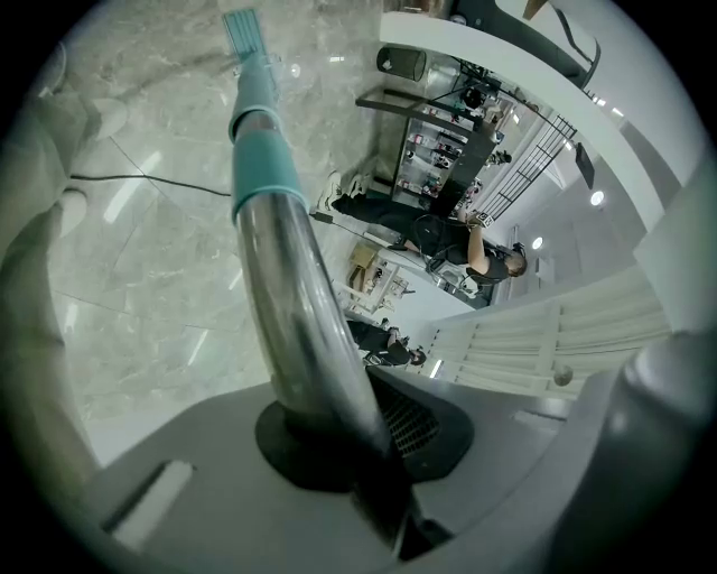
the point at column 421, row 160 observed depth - 1.1 metres.
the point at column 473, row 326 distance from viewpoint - 3.1 metres.
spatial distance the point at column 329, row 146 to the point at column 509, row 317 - 3.4 metres.
